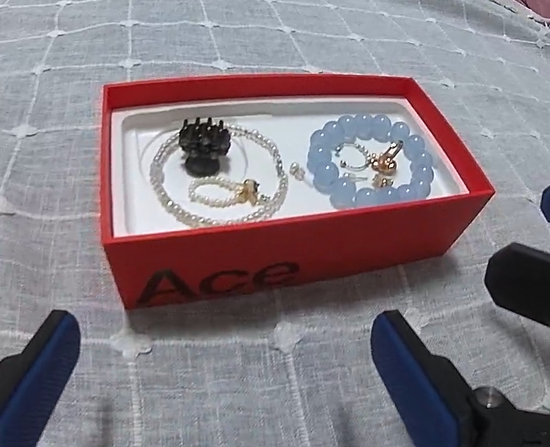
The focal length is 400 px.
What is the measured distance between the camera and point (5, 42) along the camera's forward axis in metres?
0.271

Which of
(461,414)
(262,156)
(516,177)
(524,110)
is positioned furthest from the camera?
(524,110)

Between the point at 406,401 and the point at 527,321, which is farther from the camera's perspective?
the point at 527,321

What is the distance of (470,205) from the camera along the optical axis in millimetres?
178

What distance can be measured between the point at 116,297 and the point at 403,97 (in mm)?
196

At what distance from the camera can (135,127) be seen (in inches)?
7.15

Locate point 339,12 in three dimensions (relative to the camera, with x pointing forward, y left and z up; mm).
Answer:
(392, -77, 229)

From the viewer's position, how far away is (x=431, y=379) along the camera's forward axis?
8.6 cm

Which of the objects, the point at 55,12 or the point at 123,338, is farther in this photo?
the point at 55,12

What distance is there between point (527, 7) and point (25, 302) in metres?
0.906

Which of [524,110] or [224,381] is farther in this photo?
[524,110]

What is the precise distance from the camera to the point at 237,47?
1.008 ft

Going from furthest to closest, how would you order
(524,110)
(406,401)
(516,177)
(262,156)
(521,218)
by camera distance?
(524,110) > (516,177) > (521,218) > (262,156) > (406,401)

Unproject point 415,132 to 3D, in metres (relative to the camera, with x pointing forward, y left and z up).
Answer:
(0.219, -0.083, 0.052)

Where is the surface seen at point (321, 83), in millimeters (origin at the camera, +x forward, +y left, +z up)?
(208, -27, 75)

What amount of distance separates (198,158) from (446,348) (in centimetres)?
15.5

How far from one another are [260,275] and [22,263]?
0.377ft

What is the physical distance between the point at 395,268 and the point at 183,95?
14.2cm

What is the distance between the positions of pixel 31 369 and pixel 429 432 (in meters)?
0.095

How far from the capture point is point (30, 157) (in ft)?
0.670

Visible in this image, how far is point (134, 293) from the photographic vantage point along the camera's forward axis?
15.7 cm

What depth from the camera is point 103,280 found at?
0.174 m

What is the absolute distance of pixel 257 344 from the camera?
17.1cm
